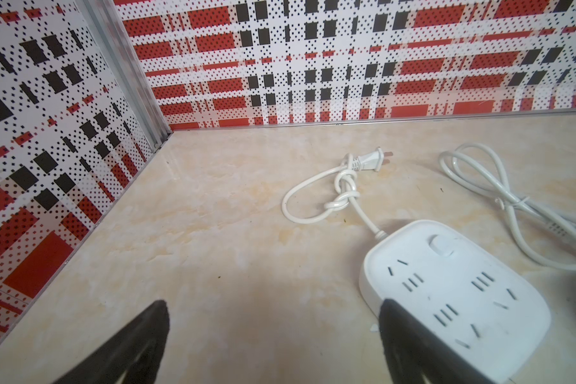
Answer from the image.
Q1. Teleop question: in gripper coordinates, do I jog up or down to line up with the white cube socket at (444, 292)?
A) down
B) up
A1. A)

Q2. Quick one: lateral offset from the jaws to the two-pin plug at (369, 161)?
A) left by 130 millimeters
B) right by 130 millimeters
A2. B)

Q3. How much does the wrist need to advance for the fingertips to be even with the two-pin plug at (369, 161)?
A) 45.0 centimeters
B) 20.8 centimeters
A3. B)

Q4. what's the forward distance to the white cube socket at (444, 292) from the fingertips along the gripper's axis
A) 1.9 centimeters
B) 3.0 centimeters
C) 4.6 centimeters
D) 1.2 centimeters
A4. C)

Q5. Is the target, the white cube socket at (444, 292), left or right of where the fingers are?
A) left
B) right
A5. B)

